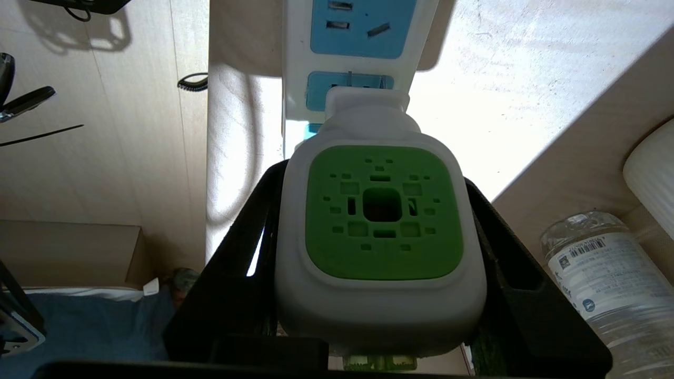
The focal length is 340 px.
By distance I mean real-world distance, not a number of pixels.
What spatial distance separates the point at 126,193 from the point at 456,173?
1.51 meters

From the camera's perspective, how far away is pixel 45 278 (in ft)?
4.23

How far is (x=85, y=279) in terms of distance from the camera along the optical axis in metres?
1.32

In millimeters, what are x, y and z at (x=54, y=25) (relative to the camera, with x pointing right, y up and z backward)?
(-724, 426, -855)

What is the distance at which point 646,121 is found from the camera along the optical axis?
0.687 ft

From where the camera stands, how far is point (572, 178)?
250 millimetres

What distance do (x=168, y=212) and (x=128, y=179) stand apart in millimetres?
223

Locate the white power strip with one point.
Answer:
(363,31)

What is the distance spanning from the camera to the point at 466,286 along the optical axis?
7.6 cm

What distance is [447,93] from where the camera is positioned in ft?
0.59

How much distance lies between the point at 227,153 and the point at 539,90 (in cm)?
18.4

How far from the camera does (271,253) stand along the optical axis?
0.09 metres

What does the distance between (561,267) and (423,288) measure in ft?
0.92

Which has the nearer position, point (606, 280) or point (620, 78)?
point (620, 78)

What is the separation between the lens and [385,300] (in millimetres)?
73

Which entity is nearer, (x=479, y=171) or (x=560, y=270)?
(x=479, y=171)

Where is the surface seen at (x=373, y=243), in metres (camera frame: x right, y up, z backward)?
(0.008, -0.012, -0.078)

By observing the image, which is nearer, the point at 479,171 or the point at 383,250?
the point at 383,250
